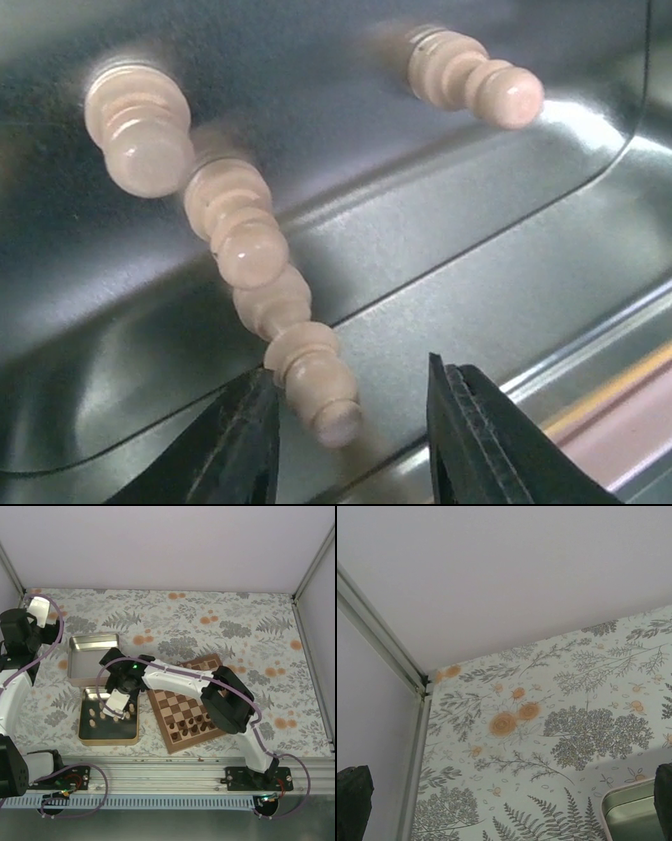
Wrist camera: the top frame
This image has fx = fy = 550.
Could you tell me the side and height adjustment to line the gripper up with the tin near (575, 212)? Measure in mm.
56 mm right; 7 mm up
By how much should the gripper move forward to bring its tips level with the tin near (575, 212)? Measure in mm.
62 mm
